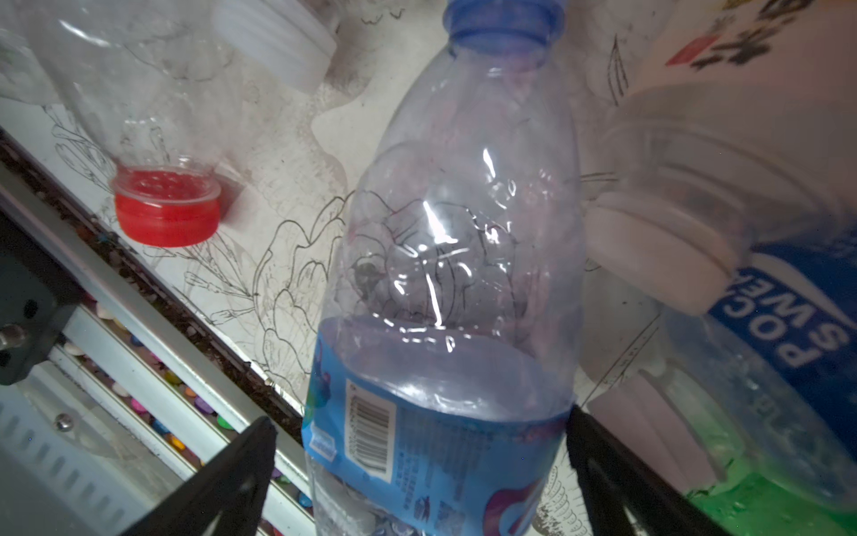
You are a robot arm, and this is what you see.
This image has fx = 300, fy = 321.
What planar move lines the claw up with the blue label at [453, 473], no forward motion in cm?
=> 0.9 centimetres to the right and 0.7 centimetres down
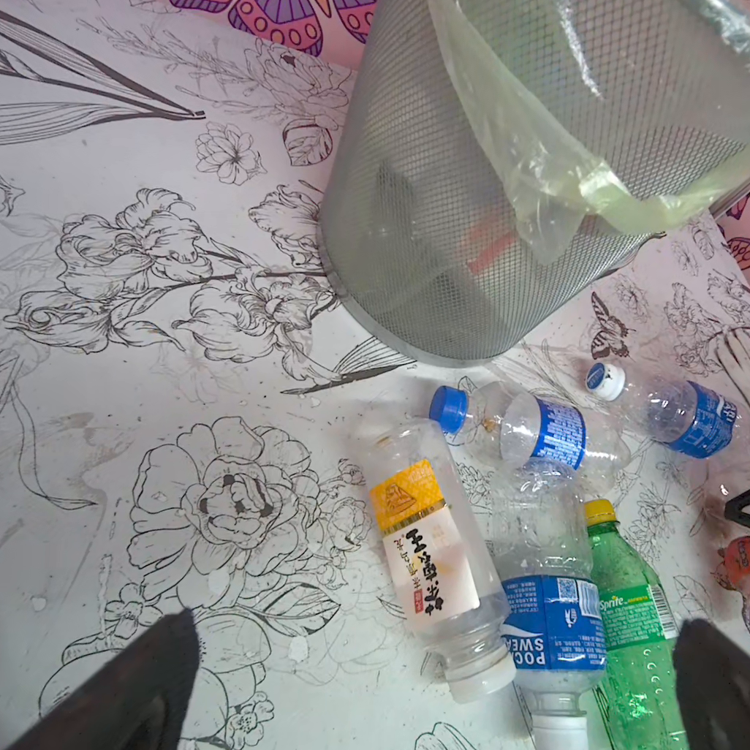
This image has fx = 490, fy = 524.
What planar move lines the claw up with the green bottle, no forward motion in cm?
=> 12.6 centimetres to the right and 22.8 centimetres down
